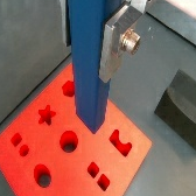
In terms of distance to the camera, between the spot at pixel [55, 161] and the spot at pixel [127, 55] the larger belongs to the spot at pixel [127, 55].
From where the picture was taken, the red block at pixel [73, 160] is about 34.5 centimeters away.
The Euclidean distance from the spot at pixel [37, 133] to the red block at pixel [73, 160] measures 8.2 centimeters.
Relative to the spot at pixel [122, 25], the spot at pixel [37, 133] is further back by 24.4 centimeters.
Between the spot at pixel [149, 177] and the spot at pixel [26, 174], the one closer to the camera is the spot at pixel [26, 174].
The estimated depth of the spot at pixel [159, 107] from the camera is 44.3 centimeters.
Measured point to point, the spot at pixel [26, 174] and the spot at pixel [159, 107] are 31.0 centimeters apart.
